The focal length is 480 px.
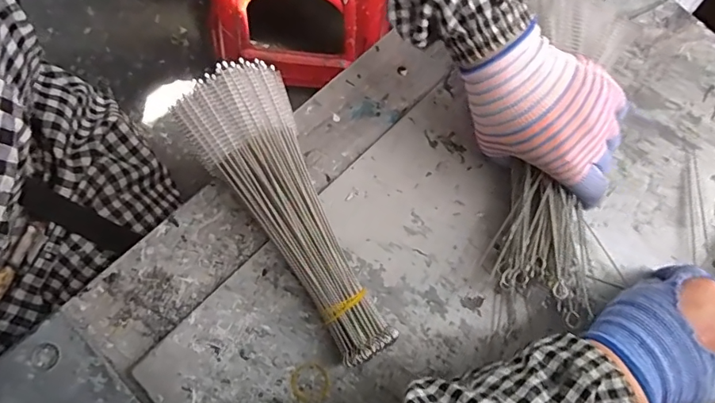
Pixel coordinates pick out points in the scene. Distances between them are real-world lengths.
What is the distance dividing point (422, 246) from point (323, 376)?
13.2cm

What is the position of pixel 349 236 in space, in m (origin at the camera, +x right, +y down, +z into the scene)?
(-0.006, 0.029, 0.400)

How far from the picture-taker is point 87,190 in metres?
0.46

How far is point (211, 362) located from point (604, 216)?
1.158ft

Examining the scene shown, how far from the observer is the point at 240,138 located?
0.35 m

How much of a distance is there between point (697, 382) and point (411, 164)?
0.825ft

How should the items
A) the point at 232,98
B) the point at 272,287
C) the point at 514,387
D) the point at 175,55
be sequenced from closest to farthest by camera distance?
the point at 514,387 < the point at 232,98 < the point at 272,287 < the point at 175,55

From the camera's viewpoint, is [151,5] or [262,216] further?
[151,5]

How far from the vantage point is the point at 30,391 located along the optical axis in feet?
1.17

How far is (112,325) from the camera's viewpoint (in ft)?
1.25

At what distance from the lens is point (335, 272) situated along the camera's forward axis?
0.35 meters

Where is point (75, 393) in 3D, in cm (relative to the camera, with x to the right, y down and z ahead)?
(-21.2, 14.4, 35.8)

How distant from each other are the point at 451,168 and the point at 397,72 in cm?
10.7

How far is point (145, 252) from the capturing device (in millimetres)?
394

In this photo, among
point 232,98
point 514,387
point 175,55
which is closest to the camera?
point 514,387

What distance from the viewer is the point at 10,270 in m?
0.41

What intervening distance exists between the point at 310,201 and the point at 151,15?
104.1cm

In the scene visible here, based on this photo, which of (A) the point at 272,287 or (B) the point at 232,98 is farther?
(A) the point at 272,287

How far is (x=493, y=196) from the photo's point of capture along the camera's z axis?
0.42 m

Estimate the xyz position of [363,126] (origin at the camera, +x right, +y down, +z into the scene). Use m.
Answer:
(0.005, -0.068, 0.437)

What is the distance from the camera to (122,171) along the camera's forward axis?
474mm

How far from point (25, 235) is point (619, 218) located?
0.53 m

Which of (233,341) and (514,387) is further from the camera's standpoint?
(233,341)
